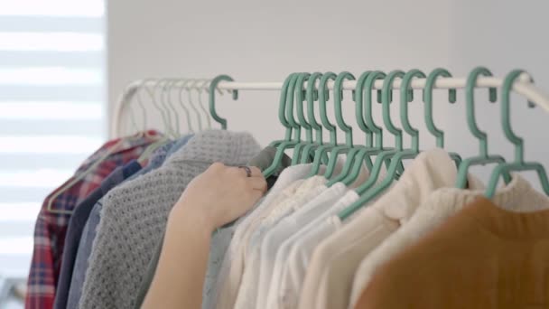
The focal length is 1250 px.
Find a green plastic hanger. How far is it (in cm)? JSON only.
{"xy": [399, 145], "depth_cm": 164.2}
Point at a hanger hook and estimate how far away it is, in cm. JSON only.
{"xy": [472, 107], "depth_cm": 148.5}
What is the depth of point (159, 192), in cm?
185.1
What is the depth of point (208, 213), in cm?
166.7
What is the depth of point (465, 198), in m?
1.433
